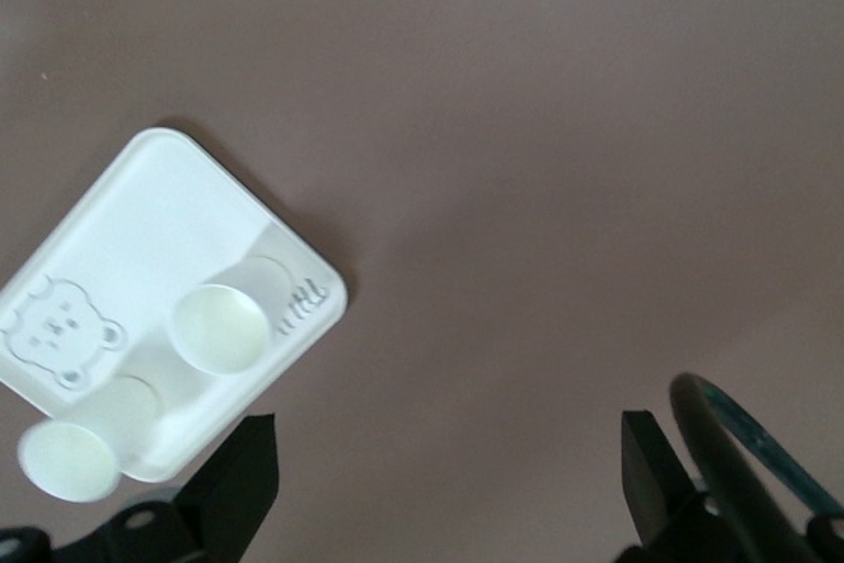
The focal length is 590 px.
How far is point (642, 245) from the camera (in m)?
0.486
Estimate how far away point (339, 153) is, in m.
0.471
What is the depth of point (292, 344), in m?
0.516
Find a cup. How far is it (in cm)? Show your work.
Location: (71, 454)
Endpoints: (73, 404), (118, 480)
Size in the image = sqrt((118 - 73)^2 + (480 - 404)^2) = 88 px
True size ≈ 7.2 cm
Depth = focal length * true size / size in the image = 590 * 7.2 / 88 = 48.3 cm
